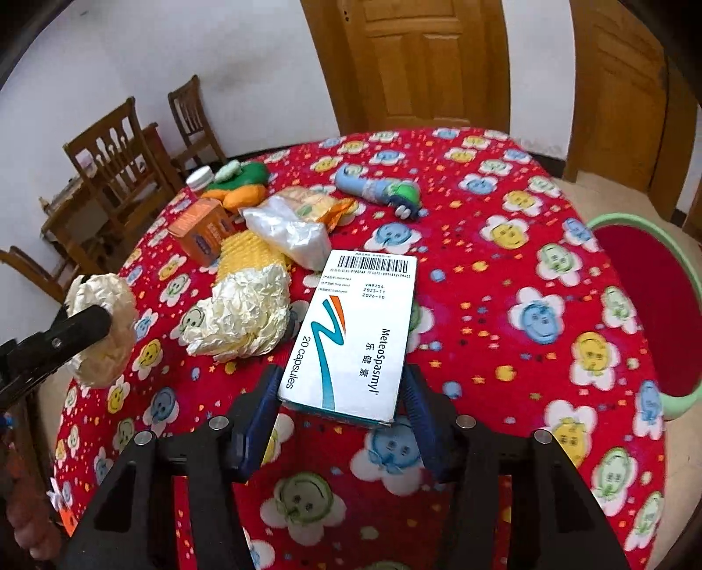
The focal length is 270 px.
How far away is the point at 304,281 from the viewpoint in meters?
0.185

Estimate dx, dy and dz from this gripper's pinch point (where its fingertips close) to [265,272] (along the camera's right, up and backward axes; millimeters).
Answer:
(-42, 51, -7)

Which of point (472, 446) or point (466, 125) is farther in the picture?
point (466, 125)

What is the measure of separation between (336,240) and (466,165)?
17.1 centimetres

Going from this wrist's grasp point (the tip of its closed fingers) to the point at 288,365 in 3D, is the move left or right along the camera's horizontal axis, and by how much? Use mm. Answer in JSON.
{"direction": "left", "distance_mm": 25}

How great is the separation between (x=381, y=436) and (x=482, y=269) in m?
0.118

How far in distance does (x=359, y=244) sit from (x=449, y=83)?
5.131ft

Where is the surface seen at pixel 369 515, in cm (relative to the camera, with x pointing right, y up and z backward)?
(1.1, -9.6, -9.2)

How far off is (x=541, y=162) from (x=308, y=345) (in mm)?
1614

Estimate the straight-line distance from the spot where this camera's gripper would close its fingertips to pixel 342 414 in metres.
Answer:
0.035

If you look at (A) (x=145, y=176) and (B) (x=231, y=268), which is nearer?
(B) (x=231, y=268)

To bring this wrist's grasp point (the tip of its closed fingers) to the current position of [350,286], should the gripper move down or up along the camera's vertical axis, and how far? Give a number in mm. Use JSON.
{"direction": "up", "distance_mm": 43}

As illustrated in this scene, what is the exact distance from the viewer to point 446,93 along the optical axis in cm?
112.8

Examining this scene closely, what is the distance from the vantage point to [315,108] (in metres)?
1.321

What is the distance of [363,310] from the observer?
0.400 feet

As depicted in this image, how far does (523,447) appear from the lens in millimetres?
61

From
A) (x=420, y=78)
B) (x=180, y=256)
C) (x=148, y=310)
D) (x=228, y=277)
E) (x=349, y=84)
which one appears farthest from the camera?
(x=349, y=84)

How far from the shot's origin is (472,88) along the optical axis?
1029 mm

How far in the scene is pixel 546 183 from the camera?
0.200m

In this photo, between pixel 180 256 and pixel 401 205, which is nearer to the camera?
pixel 401 205

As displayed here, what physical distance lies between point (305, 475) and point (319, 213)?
0.578 ft

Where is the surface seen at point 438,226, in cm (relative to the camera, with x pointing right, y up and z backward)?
(7.1, 5.5, -19.1)

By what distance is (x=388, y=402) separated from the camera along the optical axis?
9.6 centimetres

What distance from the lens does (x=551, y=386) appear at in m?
0.105

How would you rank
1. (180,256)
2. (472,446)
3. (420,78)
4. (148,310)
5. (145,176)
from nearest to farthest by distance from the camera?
(472,446), (148,310), (180,256), (145,176), (420,78)

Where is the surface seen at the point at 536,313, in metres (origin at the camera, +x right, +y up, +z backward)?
(0.112, -0.008, -0.131)

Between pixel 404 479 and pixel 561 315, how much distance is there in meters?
0.128
